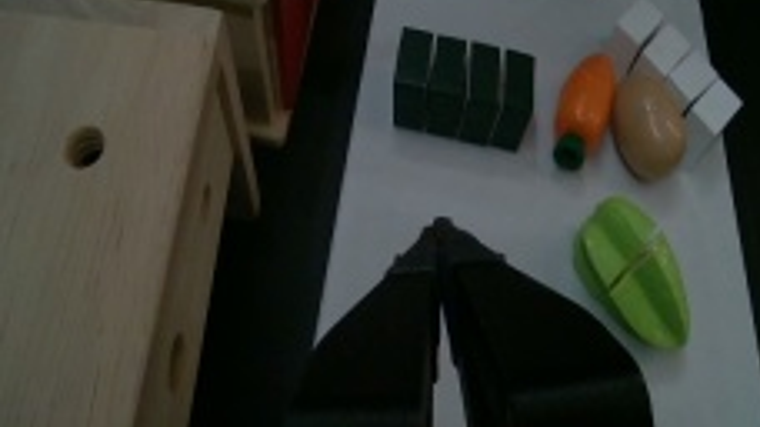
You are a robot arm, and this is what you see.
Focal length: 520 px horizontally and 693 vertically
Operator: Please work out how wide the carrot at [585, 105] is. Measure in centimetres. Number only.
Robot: 3.3
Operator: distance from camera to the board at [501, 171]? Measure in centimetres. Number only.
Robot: 33.7
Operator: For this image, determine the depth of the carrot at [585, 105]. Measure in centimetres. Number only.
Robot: 32.6
